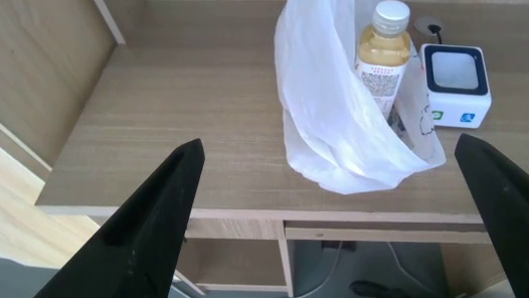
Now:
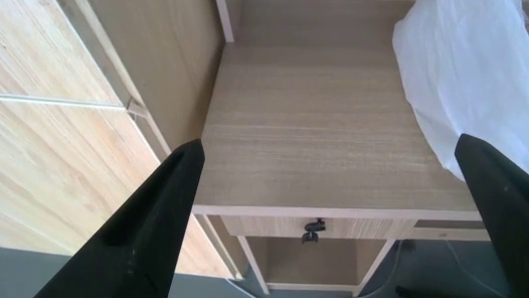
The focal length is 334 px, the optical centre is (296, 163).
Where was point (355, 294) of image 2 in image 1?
[290, 294]
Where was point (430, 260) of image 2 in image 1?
[371, 260]
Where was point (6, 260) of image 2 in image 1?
out of view
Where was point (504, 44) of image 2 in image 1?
[324, 44]
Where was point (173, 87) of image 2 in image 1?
[32, 88]
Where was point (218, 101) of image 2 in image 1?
[94, 102]
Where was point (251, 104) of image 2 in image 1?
[126, 105]
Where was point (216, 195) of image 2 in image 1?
[66, 196]
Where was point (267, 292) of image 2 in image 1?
[201, 293]
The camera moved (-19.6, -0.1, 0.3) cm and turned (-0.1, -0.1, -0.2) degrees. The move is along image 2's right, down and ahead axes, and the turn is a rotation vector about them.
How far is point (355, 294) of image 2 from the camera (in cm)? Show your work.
Match in image 1: (290, 294)
Lens distortion: small
Corrected for the turn = (290, 294) rotated by (0.1, 0.1, 0.2) degrees = (290, 293)
Parallax in x = 290 - 355 = -65 px
Pixels from centre = 290 - 296 = -6 px
Depth = (focal length * move right - pixels from centre * move ahead) / parallax = (334 * (-19.6) - (-6) * 0.3) / (-65) = (-6546.4 - (-1.8)) / (-65) = -6544.6 / (-65) = 100.7 cm
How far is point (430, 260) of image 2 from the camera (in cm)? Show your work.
Match in image 1: (371, 260)
Lens distortion: small
Corrected for the turn = (371, 260) rotated by (0.1, 0.1, 0.2) degrees = (371, 260)
Parallax in x = 371 - 430 = -59 px
Pixels from centre = 371 - 296 = 75 px
Depth = (focal length * move right - pixels from centre * move ahead) / parallax = (334 * (-19.6) - 75 * 0.3) / (-59) = (-6546.4 - 22.5) / (-59) = -6568.9 / (-59) = 111.3 cm
